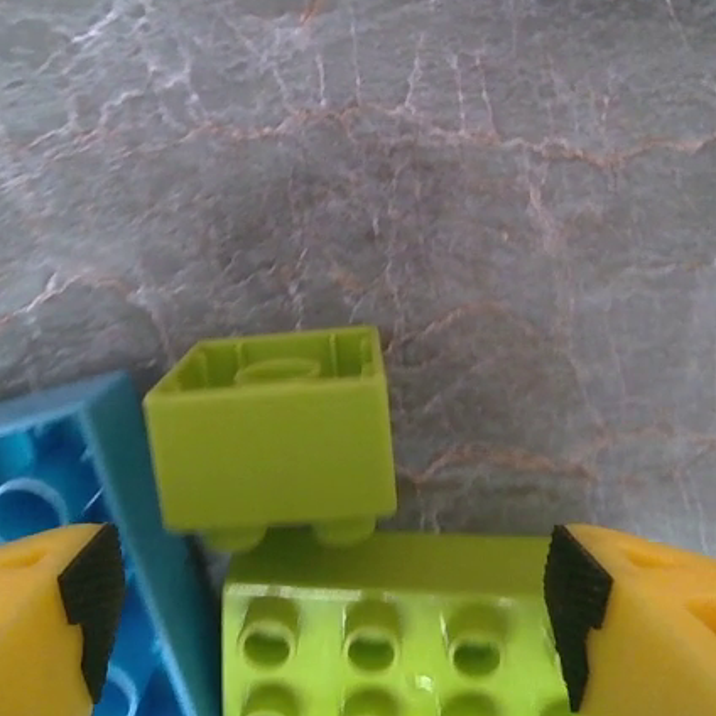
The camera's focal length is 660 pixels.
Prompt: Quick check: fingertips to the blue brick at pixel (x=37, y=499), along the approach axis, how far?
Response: 1.1 cm

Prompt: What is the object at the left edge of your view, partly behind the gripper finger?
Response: It is a blue plastic toy brick with its hollow underside showing.

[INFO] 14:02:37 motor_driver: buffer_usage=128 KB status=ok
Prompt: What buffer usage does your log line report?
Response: The log line reports a buffer usage of 128 KB.

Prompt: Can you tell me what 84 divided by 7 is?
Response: 84 divided by 7 is 12.

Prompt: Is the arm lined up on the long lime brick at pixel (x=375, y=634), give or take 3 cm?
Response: yes

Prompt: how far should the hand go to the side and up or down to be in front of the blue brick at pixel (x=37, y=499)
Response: left 4.6 cm, up 0.0 cm

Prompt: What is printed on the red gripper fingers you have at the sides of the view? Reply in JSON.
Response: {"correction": "The gripper fingers are yellow-orange with black pads, not red, and no print is visible on them."}

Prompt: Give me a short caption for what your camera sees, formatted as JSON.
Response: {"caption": "Lime green and blue toy bricks on a grey veined surface, between two yellow gripper fingers"}

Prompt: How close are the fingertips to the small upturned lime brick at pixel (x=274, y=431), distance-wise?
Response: 2.2 cm

